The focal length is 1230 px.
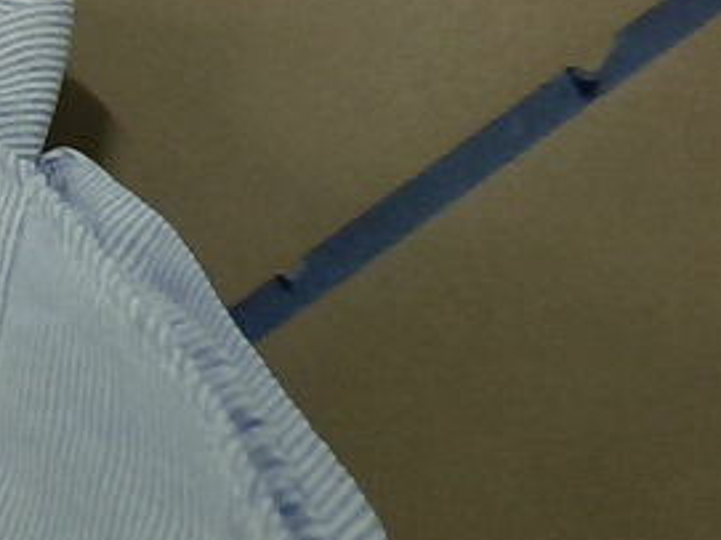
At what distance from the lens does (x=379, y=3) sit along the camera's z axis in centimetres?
27.4

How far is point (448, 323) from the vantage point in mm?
245

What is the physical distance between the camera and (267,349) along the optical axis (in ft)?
0.823

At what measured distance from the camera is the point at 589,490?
231 millimetres

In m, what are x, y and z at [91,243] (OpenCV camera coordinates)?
(-0.054, -0.005, 0.245)

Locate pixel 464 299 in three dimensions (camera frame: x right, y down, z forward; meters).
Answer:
(0.020, 0.006, 0.246)

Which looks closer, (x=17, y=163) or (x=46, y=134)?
(x=17, y=163)

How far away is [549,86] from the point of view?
10.14 inches

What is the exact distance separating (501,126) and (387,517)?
3.26 inches

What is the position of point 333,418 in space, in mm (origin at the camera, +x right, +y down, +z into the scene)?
(-5, 30, 244)

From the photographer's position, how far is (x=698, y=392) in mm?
232

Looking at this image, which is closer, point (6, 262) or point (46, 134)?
point (6, 262)

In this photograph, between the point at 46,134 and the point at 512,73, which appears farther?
the point at 46,134

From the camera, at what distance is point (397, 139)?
0.261 metres

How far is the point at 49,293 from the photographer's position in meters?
0.243

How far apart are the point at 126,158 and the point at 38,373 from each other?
61 mm

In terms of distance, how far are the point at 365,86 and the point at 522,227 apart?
0.159 feet

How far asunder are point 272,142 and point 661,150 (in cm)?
8.1

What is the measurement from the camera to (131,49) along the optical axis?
0.942 feet

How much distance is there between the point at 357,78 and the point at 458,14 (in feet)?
0.084

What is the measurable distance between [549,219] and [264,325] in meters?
0.061
